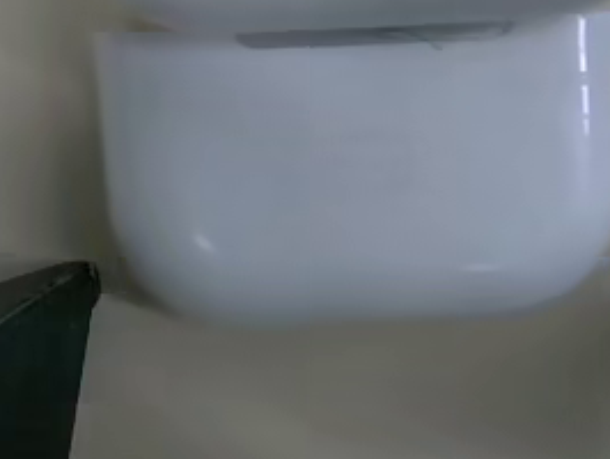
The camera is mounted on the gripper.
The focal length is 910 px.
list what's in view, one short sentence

A glossy white rounded object, a dark angular piece that's likely a gripper finger, and a plain beige-grey surface.

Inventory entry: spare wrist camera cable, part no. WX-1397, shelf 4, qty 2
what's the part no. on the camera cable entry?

WX-1397

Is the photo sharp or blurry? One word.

Blurry

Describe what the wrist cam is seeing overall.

A glossy white object with rounded lower corners fills most of the frame, with a grey strip along its top edge. It's against a plain beige-grey background, and a dark angular piece, probably a gripper finger, pokes in at the lower left.

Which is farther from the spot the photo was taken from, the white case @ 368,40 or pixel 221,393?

pixel 221,393

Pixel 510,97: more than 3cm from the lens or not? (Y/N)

Y

